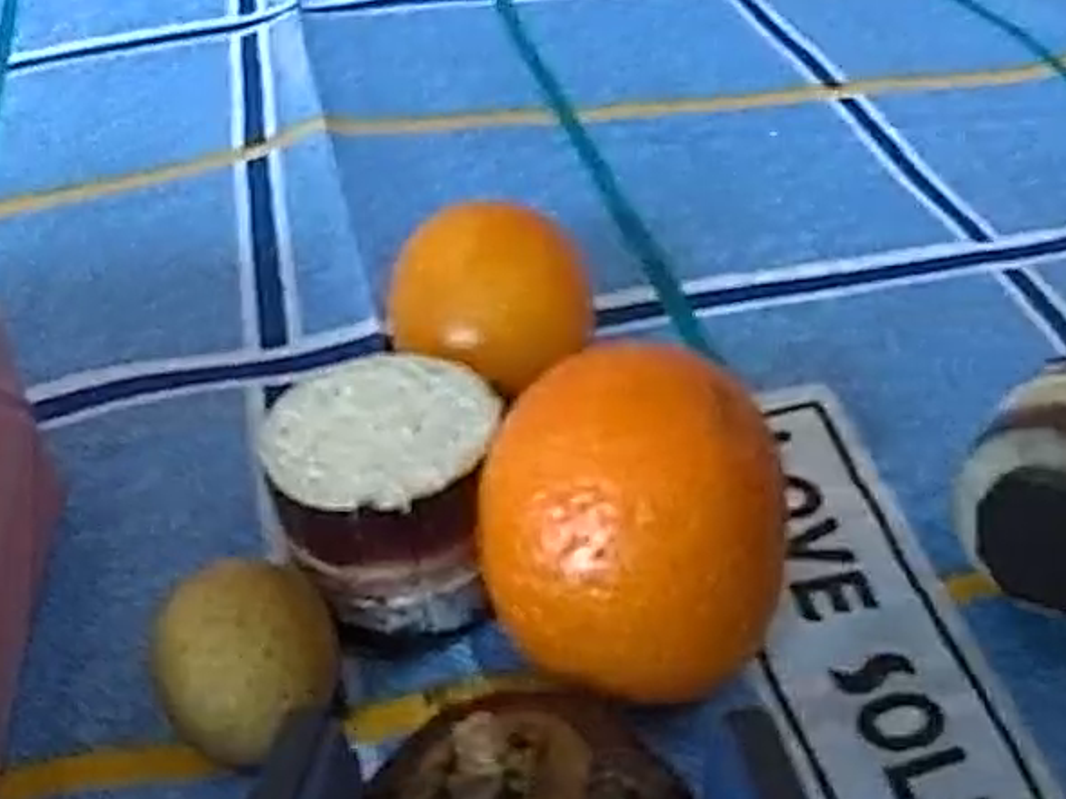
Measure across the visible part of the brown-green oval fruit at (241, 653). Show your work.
Actual size ≈ 2.5 cm
Opposite edges: (169, 717), (314, 590)
Size in pixels = √((314 - 169)² + (717 - 590)²) = 193 px
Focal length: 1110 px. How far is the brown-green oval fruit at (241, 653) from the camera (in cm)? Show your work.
Depth = focal length × actual size / size in pixels = 1110 × 2.5 / 193 = 14.4 cm
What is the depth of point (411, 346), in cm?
17.7
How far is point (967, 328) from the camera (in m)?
0.210
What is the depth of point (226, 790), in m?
0.141
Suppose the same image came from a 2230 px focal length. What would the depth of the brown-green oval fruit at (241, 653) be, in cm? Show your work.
Depth = focal length × actual size / size in pixels = 2230 × 2.5 / 193 = 28.9 cm
